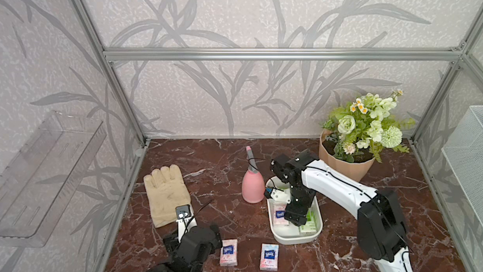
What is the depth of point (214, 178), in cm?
109.6
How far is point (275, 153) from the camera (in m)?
1.194
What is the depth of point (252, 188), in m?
0.997
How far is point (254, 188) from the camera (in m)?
0.992
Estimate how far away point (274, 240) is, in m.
0.932
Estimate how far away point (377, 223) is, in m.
0.559
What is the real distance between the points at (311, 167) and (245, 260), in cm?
39.6
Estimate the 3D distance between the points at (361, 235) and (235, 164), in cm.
65.5
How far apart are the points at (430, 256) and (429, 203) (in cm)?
20.8
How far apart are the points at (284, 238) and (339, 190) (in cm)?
32.1
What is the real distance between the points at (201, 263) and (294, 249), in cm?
38.0
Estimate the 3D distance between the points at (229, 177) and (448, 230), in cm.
78.5
